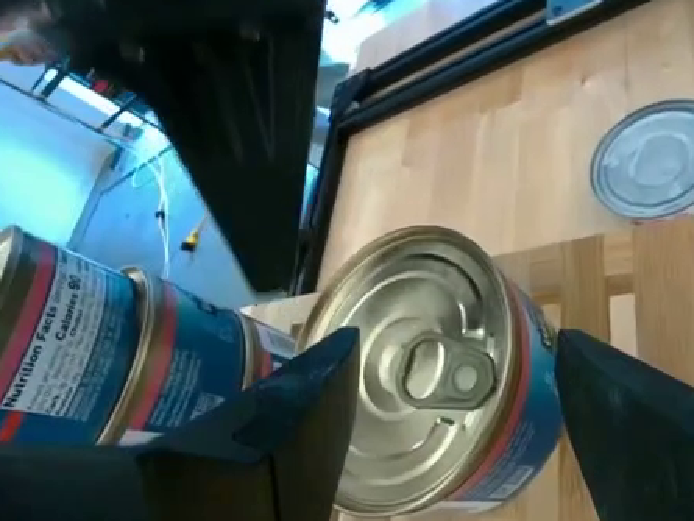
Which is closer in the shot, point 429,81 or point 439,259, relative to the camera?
point 439,259

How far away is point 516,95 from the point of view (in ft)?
1.467

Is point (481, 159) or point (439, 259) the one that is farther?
point (481, 159)

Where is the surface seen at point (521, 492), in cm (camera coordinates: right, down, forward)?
(5.2, 6.9, 14.4)

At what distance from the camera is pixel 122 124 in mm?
4514

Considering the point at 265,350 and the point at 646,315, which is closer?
the point at 646,315

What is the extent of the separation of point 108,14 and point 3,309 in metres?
0.096

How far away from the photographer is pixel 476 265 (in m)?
0.132

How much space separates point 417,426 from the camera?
12.7 centimetres

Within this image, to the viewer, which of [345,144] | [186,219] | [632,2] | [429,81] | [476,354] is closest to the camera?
[476,354]

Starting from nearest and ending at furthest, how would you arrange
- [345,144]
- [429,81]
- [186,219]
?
[429,81]
[345,144]
[186,219]

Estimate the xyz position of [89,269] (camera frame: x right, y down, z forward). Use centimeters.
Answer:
(-8.7, 0.3, 18.5)

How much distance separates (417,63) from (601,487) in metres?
0.550

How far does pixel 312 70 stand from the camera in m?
0.126

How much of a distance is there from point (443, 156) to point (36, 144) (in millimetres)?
4435

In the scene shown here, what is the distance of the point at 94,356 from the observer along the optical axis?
0.550ft

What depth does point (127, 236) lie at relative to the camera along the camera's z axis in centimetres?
382.8

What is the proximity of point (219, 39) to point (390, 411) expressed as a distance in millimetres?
100

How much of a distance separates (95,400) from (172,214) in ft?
11.196

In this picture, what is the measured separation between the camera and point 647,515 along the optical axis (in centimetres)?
6.8

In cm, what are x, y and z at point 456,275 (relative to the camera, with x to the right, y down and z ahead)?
(3.0, 0.4, 13.6)

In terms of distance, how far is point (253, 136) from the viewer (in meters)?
0.132
